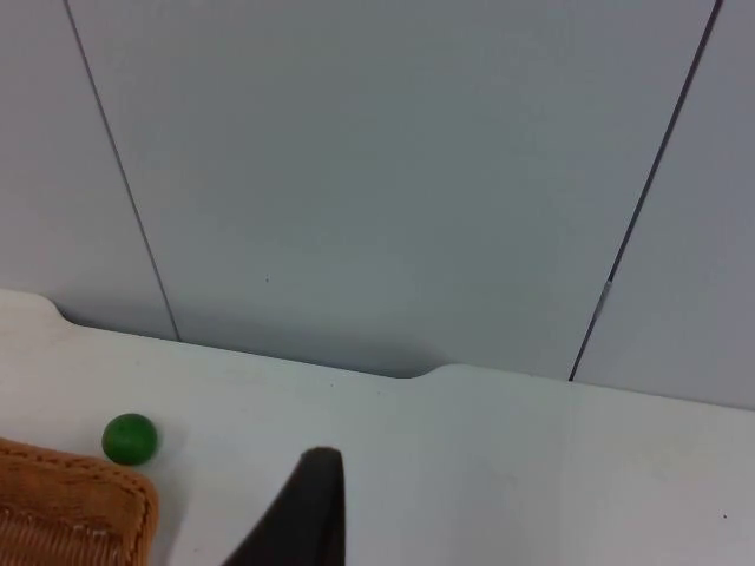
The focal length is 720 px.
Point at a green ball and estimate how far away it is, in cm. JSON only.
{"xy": [129, 438], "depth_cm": 60.9}
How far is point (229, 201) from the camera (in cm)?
59.5
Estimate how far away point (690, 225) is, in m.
0.52
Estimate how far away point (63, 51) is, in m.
0.51
